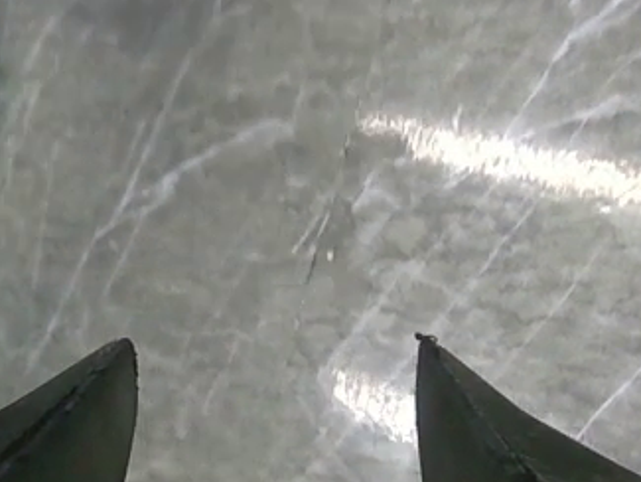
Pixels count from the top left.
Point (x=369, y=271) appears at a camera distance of 0.36 m.
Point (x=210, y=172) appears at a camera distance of 0.43 m.
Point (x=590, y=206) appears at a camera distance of 0.31 m.
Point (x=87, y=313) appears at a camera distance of 0.48 m.
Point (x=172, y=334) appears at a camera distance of 0.43 m.
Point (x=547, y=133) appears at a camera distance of 0.32 m.
